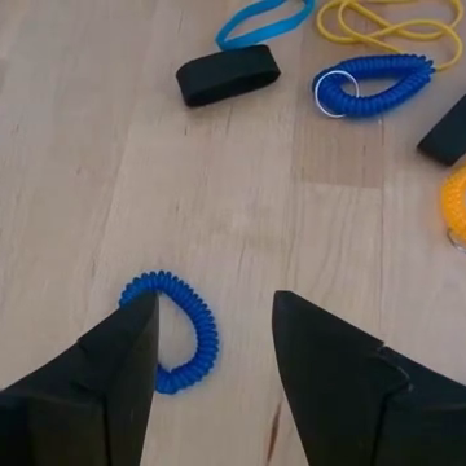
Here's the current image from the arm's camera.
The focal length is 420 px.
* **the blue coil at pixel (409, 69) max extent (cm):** 6.1
